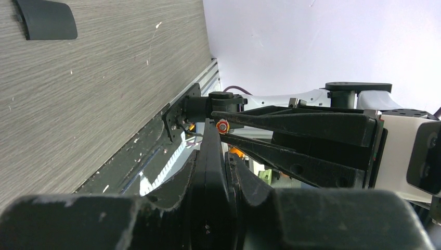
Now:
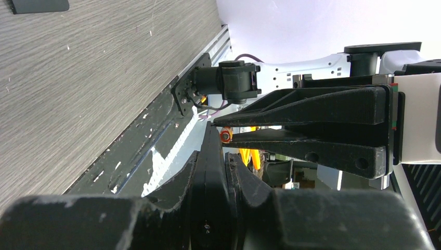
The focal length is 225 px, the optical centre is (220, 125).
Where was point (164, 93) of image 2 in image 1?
[155, 119]
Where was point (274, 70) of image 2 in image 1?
[261, 103]
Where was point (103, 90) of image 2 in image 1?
[99, 114]
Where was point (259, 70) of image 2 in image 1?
[246, 102]
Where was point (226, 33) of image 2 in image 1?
[215, 65]
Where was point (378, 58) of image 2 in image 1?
[355, 96]
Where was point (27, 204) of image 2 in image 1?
on the gripper
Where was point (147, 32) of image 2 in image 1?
[144, 61]
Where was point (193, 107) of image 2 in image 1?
[182, 134]
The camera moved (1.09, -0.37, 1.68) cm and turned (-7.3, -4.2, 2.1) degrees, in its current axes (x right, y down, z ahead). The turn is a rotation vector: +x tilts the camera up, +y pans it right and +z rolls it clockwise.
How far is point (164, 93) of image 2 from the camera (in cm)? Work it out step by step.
In image 1: (155, 119)
Lens distortion: small
Corrected for the turn = (155, 119) rotated by (7.3, 4.2, -2.1) degrees = (171, 93)
Parallax in x = 171 - 164 = 7 px, too small to triangulate
Estimated depth ~ 42.6 cm
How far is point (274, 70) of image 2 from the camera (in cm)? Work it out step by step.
In image 1: (261, 103)
Lens distortion: small
Corrected for the turn = (261, 103) rotated by (7.3, 4.2, -2.1) degrees = (278, 71)
Parallax in x = 278 - 274 = 4 px, too small to triangulate
Estimated depth ~ 45.0 cm
